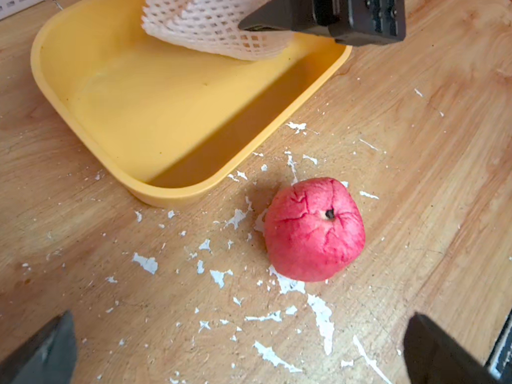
With the bare pinkish-red apple as the goal, is the required motion of the yellow tray located at (x=170, y=111) to the left or to the right in the image? right
The yellow tray located at (x=170, y=111) remains still. In the picture, must the bare pinkish-red apple travel down or up to get to it? up
